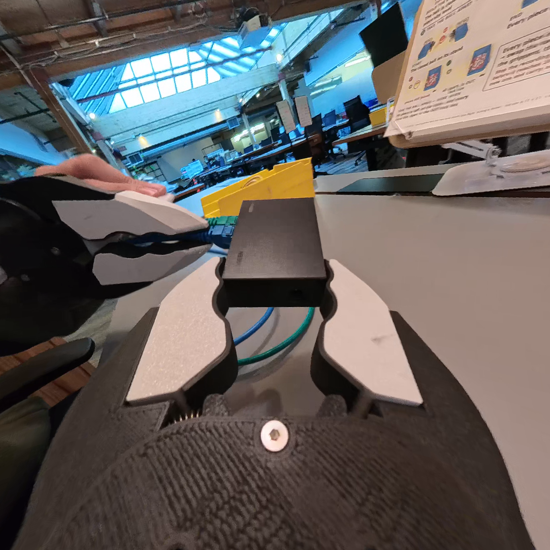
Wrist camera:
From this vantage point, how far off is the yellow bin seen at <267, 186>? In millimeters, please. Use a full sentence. The yellow bin seen at <267, 186> appears at a camera distance of 576 mm.
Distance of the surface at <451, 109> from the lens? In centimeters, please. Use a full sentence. Seen from the camera, the surface at <451, 109> lies at a depth of 32 cm.
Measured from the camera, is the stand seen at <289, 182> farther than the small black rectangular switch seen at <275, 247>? yes
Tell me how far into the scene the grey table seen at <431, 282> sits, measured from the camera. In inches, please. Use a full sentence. The distance between the lens and the grey table seen at <431, 282> is 9 in.
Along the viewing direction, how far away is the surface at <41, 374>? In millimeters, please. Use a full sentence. In camera coordinates, the surface at <41, 374> has a depth of 370 mm.
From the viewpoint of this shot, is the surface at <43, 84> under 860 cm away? yes
